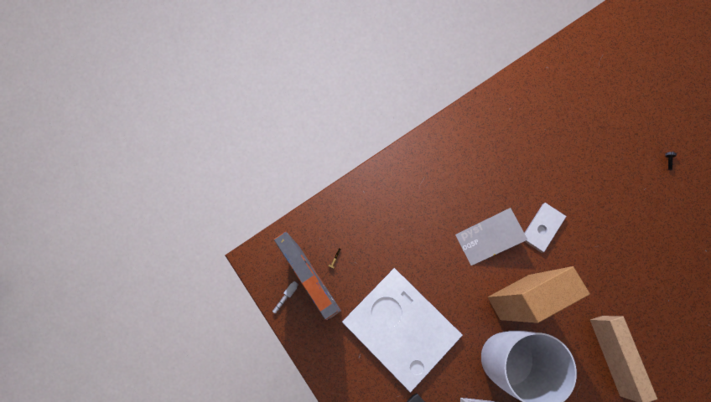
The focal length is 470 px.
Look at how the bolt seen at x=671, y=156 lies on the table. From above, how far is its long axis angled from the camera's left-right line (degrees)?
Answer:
About 80 degrees.
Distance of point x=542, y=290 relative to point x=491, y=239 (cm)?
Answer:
About 15 centimeters.
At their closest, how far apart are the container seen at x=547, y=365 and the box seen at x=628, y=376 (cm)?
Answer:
About 9 centimeters.
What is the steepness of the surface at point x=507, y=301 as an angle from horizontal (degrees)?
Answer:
About 90 degrees.
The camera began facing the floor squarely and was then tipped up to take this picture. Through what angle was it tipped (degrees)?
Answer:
About 13 degrees.
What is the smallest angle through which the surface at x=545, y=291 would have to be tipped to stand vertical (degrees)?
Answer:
About 90 degrees.
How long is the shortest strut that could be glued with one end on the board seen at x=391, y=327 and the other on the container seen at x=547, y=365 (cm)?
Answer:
About 3 centimeters.
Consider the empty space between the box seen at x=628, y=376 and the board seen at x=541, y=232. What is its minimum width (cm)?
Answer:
About 11 centimeters.
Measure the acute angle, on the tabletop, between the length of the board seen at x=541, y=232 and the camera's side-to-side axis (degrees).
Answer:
About 55 degrees.
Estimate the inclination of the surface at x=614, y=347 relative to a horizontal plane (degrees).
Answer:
About 90 degrees.
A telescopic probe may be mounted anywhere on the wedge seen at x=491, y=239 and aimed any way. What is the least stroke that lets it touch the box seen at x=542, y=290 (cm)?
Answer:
About 5 centimeters.
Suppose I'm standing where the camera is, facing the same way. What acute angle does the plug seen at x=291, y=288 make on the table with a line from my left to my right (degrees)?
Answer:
About 54 degrees.
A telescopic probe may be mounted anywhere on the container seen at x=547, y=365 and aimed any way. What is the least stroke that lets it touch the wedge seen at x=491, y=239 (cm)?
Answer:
About 10 centimeters.
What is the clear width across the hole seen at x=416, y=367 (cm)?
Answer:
About 2 centimeters.
